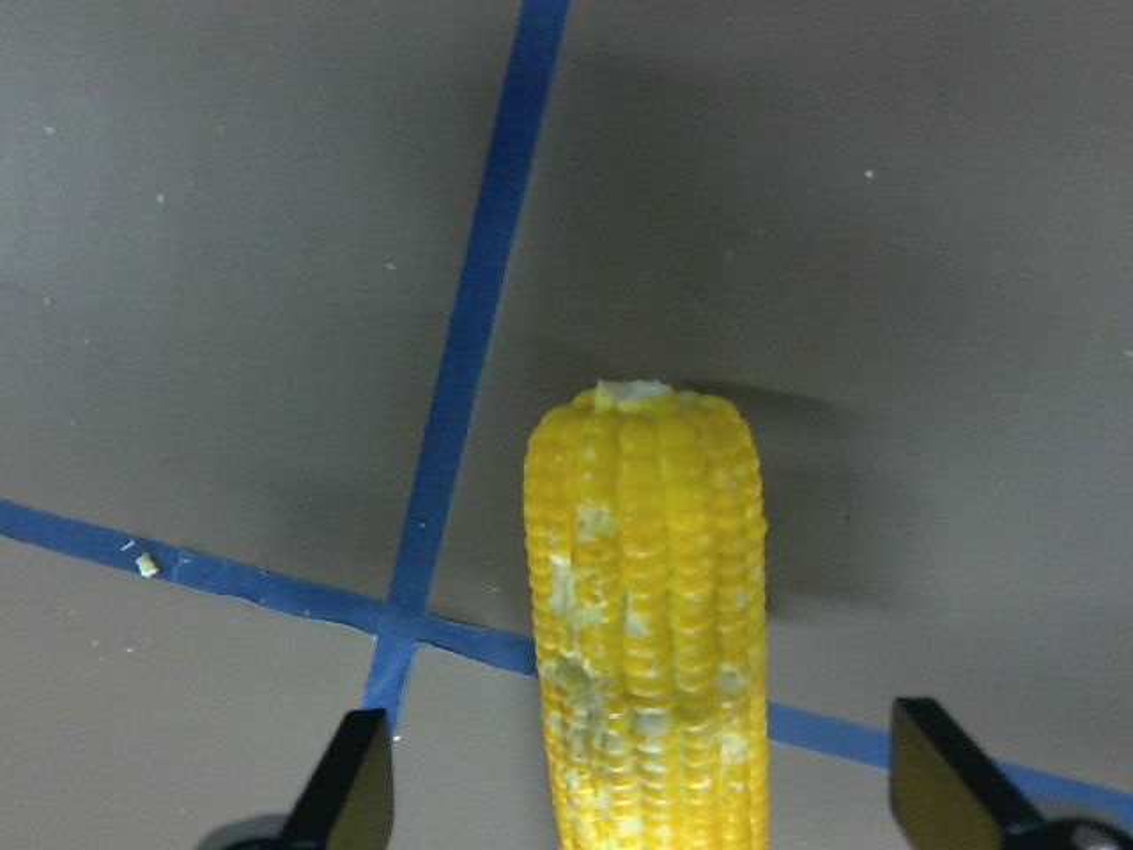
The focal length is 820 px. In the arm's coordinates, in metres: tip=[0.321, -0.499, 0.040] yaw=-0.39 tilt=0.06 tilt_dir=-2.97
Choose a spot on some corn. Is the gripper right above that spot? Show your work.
Corn: at (643, 491)
Where the gripper would land: (635, 722)
Gap right in the picture ≈ 0.003 m
Gap up in the picture ≈ 0.046 m
Picture right, in the arm's axes = (cos(yaw), sin(yaw)) = (cos(-0.39), sin(-0.39)) = (0.925, -0.380)
Picture up, in the arm's axes = (-sin(yaw), cos(yaw)) = (0.380, 0.925)
Move = gap right × picture right + gap up × picture up = 0.003 × (0.925, -0.380) + 0.046 × (0.380, 0.925) = (0.020, 0.041) m
New position = tip + move = (0.321, -0.499) + (0.020, 0.041) = (0.341, -0.458) m
Distance to move = √(0.020² + 0.041²) = 0.046 m
Lined up (within 0.02 m)? 0.046 ≥ 0.02, so no
